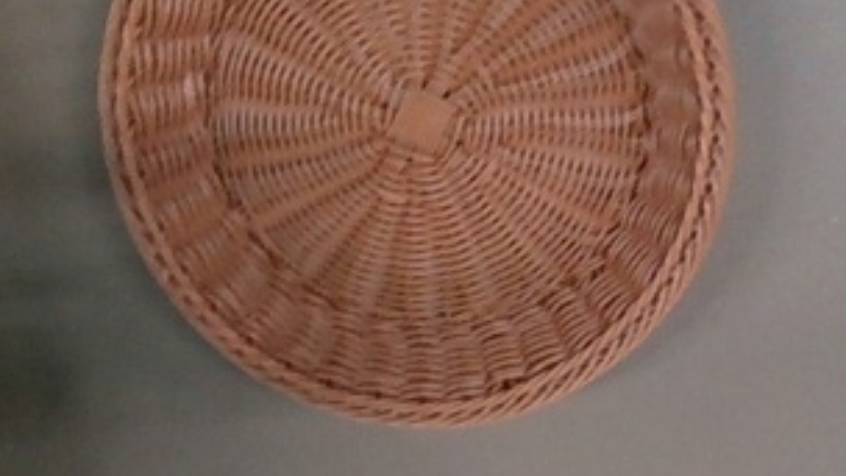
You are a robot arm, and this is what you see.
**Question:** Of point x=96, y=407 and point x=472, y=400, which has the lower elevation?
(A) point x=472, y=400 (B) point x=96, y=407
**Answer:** (B)

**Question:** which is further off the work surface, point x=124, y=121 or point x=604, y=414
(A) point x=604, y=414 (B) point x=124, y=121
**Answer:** (B)

